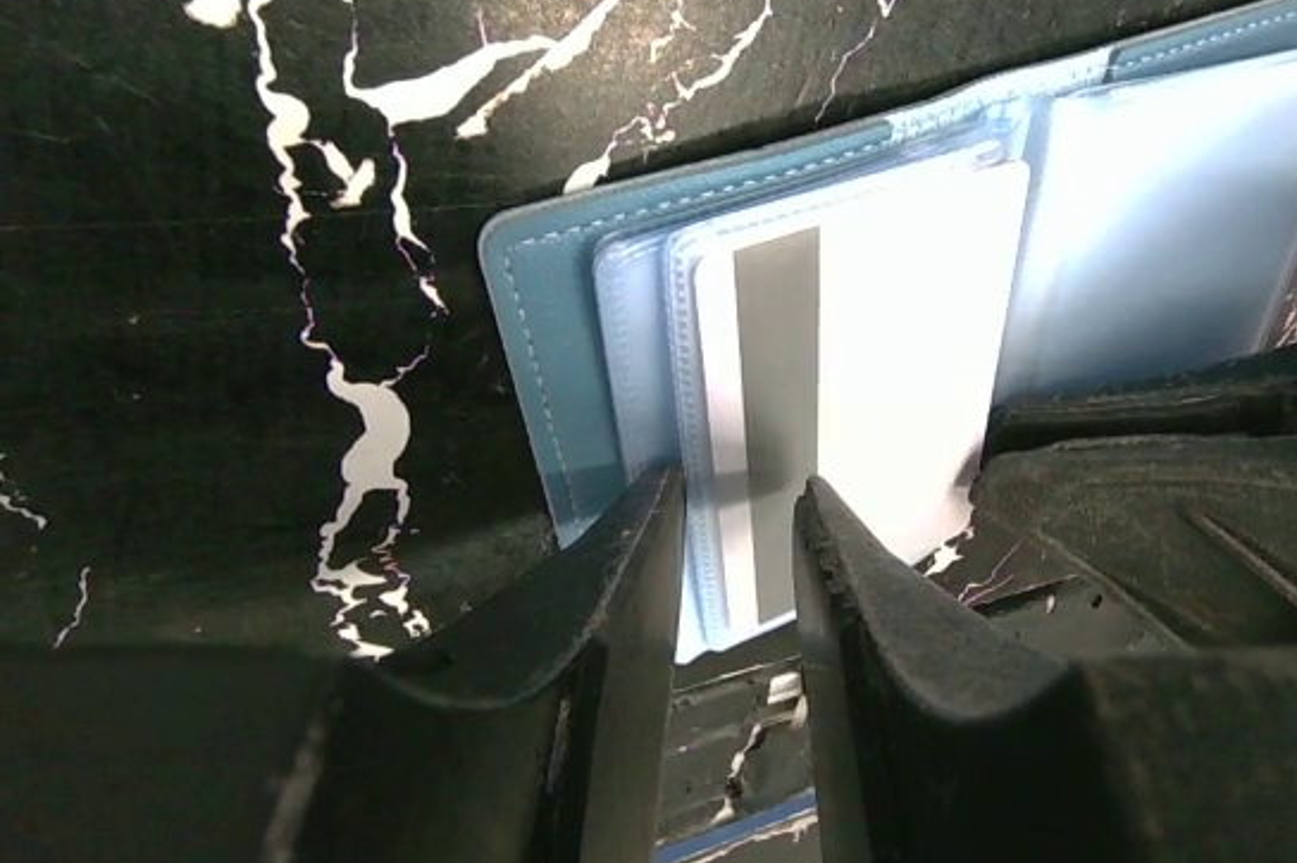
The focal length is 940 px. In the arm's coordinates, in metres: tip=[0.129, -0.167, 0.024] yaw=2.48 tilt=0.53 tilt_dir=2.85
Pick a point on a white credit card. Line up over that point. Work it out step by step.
White credit card: pixel (849, 303)
Going straight down, the gripper lands at: (730, 483)
Offset right in the image: about 0.021 m
Offset up in the image: about 0.028 m
Image right, in the arm's axes = (cos(yaw), sin(yaw)) = (cos(2.48), sin(2.48)) = (-0.789, 0.614)
Image up, in the arm's axes = (-sin(yaw), cos(yaw)) = (-0.614, -0.789)
Move = offset right * image right + offset up * image up = 0.021 * (-0.789, 0.614) + 0.028 * (-0.614, -0.789) = (-0.034, -0.009) m
Goal = tip + move = (0.129, -0.167) + (-0.034, -0.009) = (0.095, -0.176) m
Distance to move = sqrt((-0.034)^2 + (-0.009)^2) = 0.035 m
Lined up before the move (within 0.02 m)? 0.035 >= 0.02, so no
